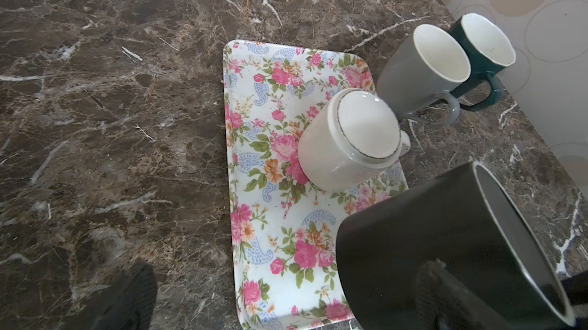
Prompt: Flicking between left and right images of a stereo camera here, which would appear to jump more: the white mug @ (x=353, y=141) or the black mug @ (x=454, y=221)?
Response: the black mug

Prompt: On a round trip from its current spot to the white mug @ (x=353, y=141) and back, does the gripper's outbound leg head left in the camera view?
Response: no

Prompt: Reading this image like a line of English text, which would you reach first, the black mug @ (x=454, y=221) or the white mug @ (x=353, y=141)?
Response: the white mug

Prompt: Flicking between left and right images of a stereo camera here, which would appear to jump more: the cup or the black mug @ (x=454, y=221)?
Response: the black mug

Prompt: Zoomed in at the bottom of this image and scrolling up, which of the black mug @ (x=454, y=221) or the cup comes into view first?
Response: the black mug

Prompt: Which side of the frame, right or left, holds the cup?
Response: right

